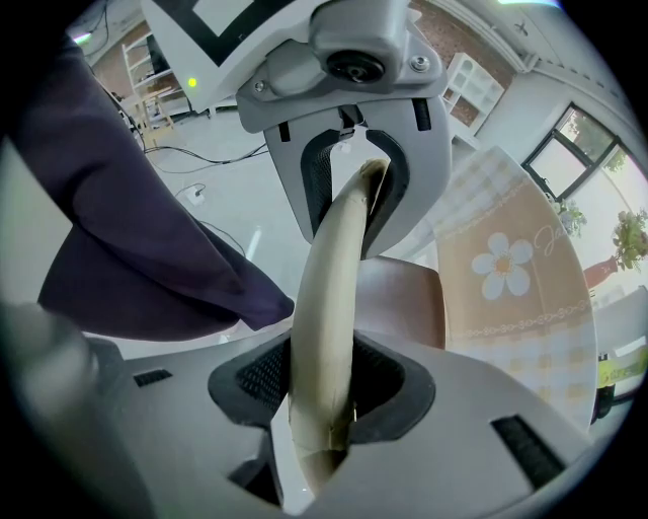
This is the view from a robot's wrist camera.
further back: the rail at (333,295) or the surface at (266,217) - the surface at (266,217)
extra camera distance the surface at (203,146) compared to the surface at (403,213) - 0.96 m
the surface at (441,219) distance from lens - 0.48 m
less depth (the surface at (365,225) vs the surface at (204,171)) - the surface at (365,225)
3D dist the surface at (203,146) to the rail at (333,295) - 1.89 m
